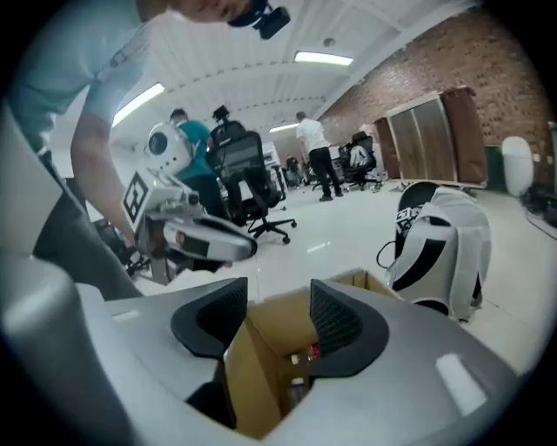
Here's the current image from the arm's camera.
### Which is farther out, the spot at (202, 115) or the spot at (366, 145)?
the spot at (202, 115)

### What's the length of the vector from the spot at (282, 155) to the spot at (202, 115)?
356 cm

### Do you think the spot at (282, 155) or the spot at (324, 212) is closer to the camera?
the spot at (324, 212)

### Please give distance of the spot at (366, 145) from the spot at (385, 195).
126 cm

